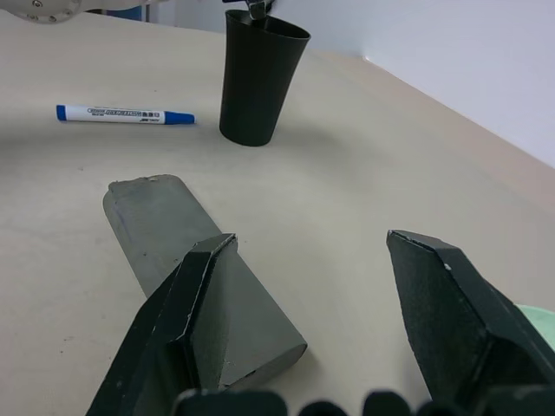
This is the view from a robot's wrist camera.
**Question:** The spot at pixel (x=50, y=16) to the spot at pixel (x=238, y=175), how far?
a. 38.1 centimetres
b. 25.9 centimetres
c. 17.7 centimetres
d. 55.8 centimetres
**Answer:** c

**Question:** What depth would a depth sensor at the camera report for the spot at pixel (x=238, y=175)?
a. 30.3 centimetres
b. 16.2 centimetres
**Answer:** a

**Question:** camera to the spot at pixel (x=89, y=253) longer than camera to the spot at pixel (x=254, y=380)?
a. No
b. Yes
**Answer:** b

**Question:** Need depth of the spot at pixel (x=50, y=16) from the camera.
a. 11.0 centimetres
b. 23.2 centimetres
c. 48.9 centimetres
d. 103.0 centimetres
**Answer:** b

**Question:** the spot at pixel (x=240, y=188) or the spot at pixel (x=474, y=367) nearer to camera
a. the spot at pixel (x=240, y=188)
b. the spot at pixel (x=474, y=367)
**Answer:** b

